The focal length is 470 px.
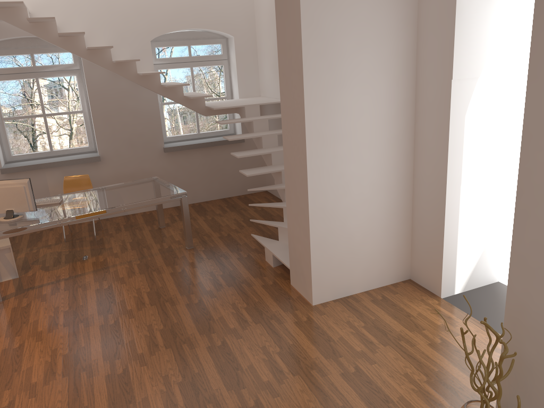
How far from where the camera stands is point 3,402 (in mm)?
3406

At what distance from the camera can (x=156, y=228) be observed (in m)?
6.81

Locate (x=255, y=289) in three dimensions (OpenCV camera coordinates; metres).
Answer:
(-0.17, 0.87, 4.83)

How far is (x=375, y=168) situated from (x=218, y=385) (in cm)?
230

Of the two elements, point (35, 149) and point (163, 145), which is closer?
point (163, 145)

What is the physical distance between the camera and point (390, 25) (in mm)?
4004

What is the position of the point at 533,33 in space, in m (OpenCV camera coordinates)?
(1.05, -0.68, 1.89)

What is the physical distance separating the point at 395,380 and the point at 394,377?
35 mm

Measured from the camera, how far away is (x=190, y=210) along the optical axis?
7537 millimetres

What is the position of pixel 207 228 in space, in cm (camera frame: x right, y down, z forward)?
(-91, 34, 668)

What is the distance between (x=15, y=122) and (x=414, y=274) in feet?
24.2

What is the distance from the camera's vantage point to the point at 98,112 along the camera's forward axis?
6959 millimetres

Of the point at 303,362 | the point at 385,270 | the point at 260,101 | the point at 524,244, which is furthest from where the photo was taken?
the point at 260,101

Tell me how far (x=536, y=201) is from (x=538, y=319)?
537 millimetres

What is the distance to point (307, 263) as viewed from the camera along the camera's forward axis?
4382 mm

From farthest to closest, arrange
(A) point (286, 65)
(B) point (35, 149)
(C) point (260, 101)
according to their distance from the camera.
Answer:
(B) point (35, 149)
(C) point (260, 101)
(A) point (286, 65)

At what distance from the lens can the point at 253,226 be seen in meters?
6.64

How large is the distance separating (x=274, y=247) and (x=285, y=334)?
1.49 m

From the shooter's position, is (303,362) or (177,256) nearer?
(303,362)

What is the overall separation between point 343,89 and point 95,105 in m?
4.37

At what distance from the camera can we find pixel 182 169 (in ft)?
25.1

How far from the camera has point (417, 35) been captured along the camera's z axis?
412 cm

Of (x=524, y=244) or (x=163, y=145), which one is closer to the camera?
(x=524, y=244)
